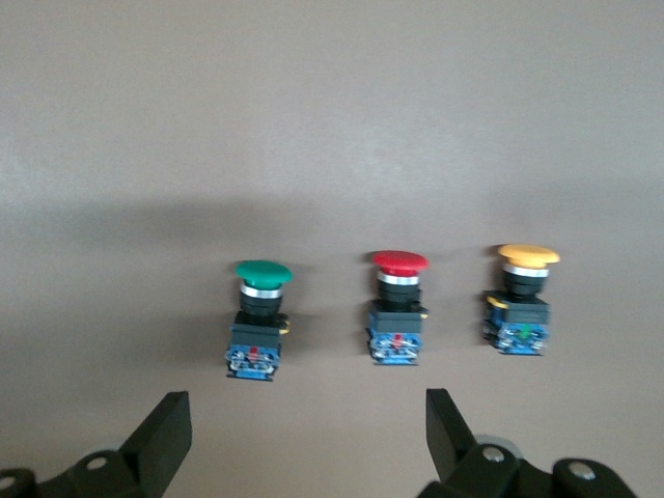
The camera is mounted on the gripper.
### Camera distance of the green button @ <260, 311> in centimeters? No need to be exact.
27 cm.

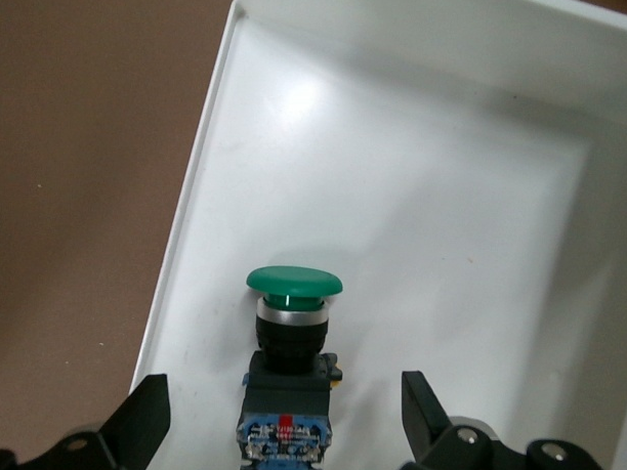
### Camera distance of the button @ <287, 364> in centimeters? No need to be exact.
15 cm.

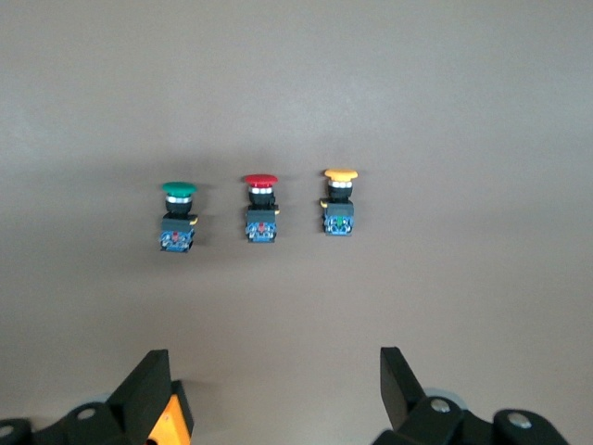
### Camera distance of the surface at <126, 302> in centimeters? No need to be exact.
45 cm.

